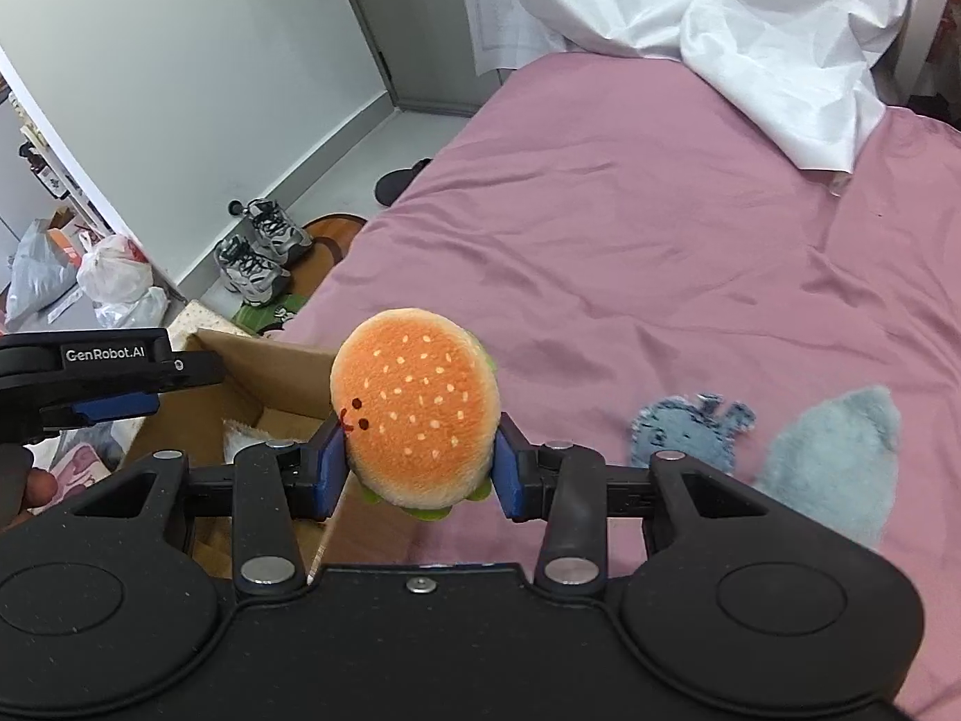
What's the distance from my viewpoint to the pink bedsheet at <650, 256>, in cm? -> Looks like 34.2 centimetres.
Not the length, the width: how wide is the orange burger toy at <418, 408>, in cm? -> Best guess: 4.2 centimetres.
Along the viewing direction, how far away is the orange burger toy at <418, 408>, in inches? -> 4.7 inches.
